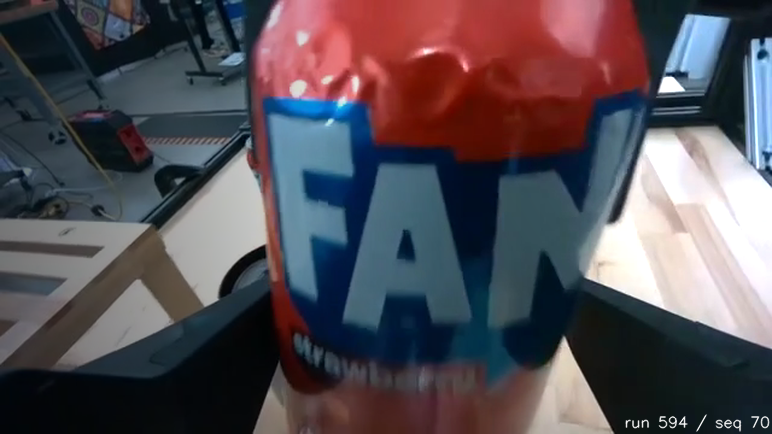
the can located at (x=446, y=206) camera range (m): 0.058
